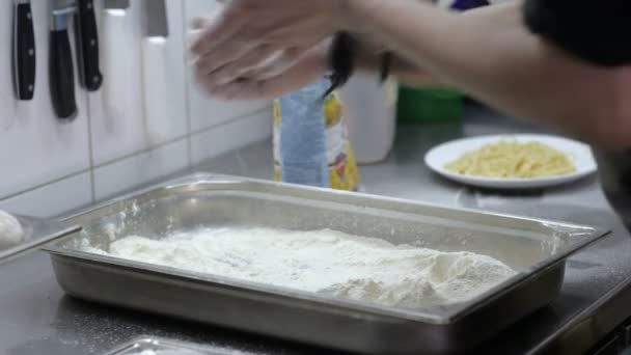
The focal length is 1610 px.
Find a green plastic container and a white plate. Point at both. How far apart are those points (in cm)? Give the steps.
Green plastic container: at (429, 105), depth ≈ 270.0 cm
White plate: at (477, 142), depth ≈ 248.5 cm
Gap in the image plane ≈ 9.0 cm
Depth gap = 270.0 − 248.5 = 21.5 cm
Total distance = √(gap in the image plane² + depth gap²) = √(9.0² + 21.5²) = 23.3 cm
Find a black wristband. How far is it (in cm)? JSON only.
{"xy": [341, 60], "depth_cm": 174.8}
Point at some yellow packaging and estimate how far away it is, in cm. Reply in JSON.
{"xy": [333, 145], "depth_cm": 218.7}
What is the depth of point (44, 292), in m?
1.875
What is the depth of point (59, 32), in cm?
207.2
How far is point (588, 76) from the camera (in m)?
1.502
